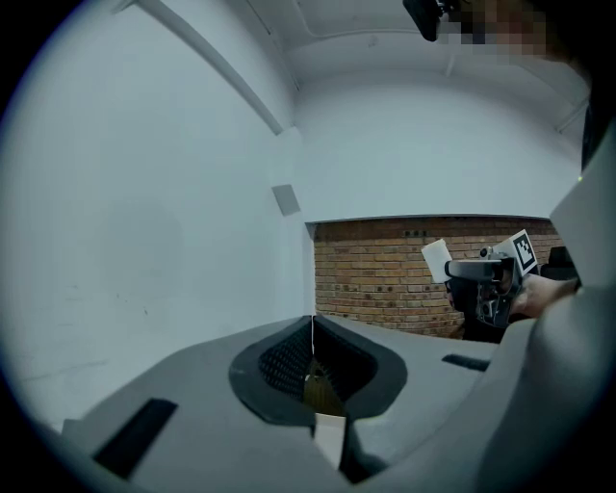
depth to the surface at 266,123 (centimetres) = 85.0
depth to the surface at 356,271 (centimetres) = 108.7
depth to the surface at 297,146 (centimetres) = 99.6
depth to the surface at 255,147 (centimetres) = 77.1
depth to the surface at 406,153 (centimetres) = 83.9
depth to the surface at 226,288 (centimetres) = 58.5
